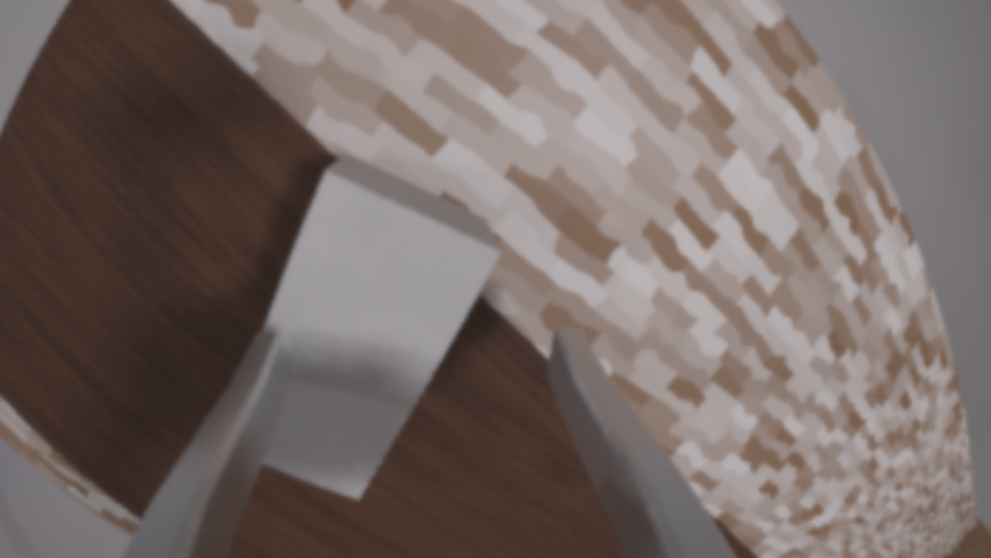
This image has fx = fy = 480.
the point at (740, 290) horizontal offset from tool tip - 17 centimeters right
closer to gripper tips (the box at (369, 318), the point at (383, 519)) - the box
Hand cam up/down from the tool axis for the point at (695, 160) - up
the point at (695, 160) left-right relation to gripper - right
